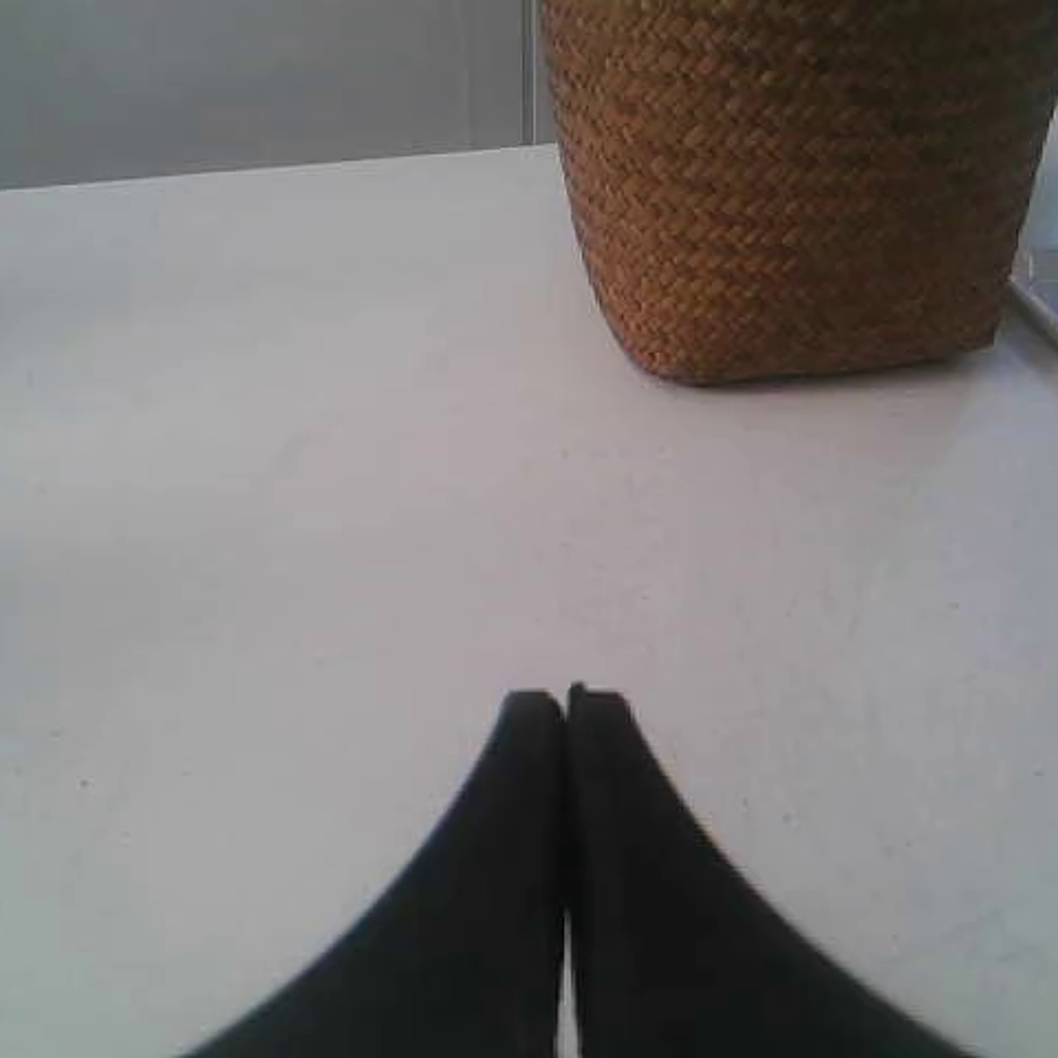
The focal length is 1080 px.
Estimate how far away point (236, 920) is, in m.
0.262
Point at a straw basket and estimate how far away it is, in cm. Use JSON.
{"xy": [796, 179], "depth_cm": 39.6}
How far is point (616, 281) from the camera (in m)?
0.459
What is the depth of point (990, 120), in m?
0.391
